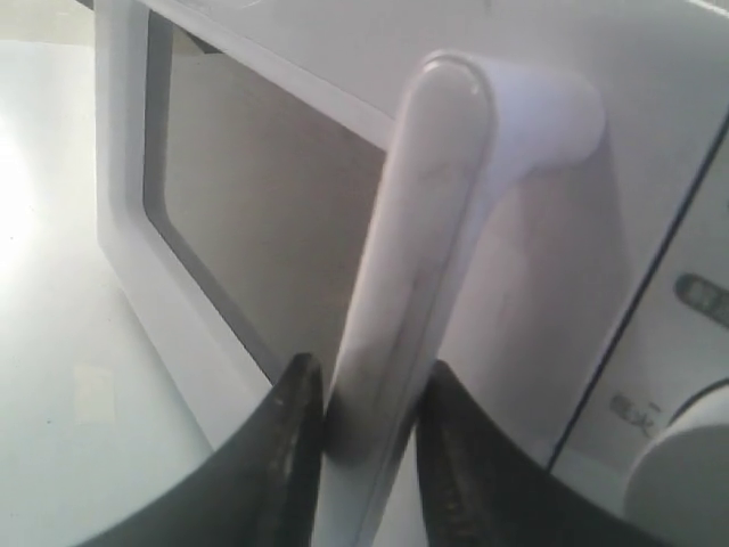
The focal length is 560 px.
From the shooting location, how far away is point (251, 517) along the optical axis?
0.206 feet

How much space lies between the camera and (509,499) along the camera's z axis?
0.068 metres

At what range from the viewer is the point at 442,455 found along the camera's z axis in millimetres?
83

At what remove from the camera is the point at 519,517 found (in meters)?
0.064

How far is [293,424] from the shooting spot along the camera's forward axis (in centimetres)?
8.4

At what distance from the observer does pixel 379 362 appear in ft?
0.307

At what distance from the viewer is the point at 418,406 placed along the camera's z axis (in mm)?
95

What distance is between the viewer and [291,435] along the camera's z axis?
82 mm

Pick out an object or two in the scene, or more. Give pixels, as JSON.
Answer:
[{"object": "handle", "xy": [422, 228]}]
